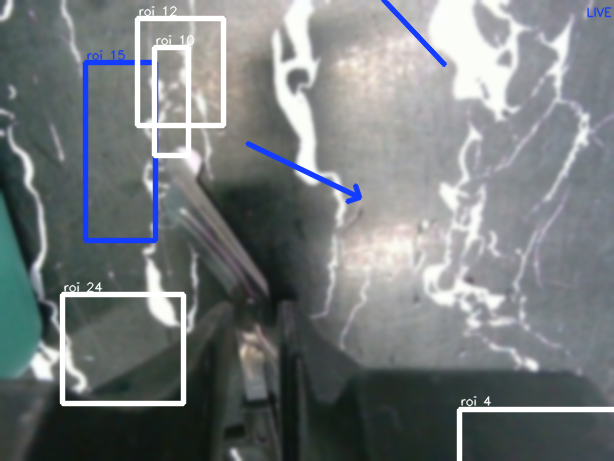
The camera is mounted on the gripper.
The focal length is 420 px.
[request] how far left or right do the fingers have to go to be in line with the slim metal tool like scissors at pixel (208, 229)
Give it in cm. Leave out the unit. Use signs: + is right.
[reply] -1.5
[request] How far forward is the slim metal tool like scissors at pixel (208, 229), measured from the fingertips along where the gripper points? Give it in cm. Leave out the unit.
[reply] 1.5
